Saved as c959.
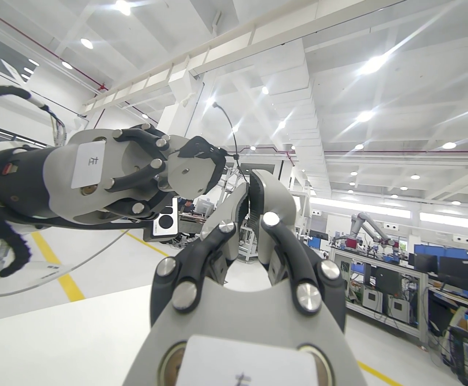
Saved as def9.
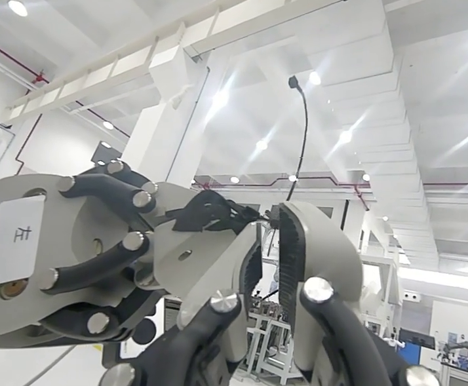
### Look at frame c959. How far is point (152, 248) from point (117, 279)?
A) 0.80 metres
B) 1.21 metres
B)

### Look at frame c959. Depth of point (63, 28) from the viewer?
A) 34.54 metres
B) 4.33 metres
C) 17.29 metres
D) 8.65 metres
B)

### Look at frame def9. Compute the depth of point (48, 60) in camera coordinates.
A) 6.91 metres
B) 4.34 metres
A)

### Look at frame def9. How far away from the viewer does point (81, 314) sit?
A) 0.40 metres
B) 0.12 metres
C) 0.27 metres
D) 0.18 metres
B)

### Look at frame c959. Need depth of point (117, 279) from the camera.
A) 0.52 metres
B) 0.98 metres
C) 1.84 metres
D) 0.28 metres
C)

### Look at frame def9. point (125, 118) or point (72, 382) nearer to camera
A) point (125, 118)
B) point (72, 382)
B)

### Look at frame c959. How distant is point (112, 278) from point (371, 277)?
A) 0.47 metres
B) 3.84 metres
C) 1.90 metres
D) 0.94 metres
B)

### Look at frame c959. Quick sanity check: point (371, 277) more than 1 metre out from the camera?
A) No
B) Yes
B)

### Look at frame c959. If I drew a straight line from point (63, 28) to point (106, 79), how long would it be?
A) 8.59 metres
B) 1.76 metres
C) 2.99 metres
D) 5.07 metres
B)

